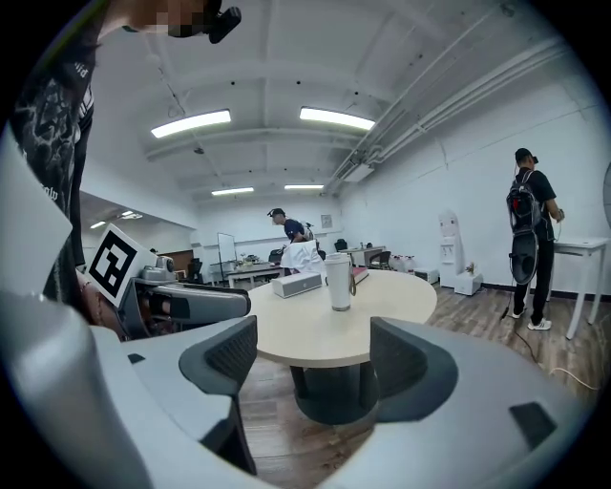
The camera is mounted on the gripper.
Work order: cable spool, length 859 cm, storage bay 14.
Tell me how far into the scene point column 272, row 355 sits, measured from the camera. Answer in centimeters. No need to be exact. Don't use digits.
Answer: twenty-nine centimetres
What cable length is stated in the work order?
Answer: The stated cable length is 859 cm.
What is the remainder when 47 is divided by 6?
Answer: The remainder is 5.
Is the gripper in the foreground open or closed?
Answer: It is open.
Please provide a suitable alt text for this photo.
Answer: A fisheye view from a gripper facing a round table in a white-walled room where people are working.
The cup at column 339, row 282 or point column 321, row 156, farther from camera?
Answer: point column 321, row 156
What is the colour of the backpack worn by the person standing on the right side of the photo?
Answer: The backpack is mainly black.
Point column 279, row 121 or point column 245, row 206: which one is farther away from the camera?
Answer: point column 245, row 206
